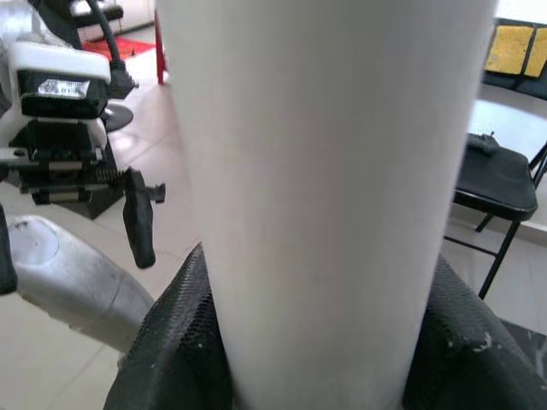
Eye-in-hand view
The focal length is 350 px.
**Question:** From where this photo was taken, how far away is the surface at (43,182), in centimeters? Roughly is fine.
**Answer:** 23

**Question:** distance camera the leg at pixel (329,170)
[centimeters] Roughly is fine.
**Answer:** 5

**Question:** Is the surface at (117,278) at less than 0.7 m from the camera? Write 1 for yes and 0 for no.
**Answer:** 1

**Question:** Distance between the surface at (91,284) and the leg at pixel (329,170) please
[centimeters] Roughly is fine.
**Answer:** 49

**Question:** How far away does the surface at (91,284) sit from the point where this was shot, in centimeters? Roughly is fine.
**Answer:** 46

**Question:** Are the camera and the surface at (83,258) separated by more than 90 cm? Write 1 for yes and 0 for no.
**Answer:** 0

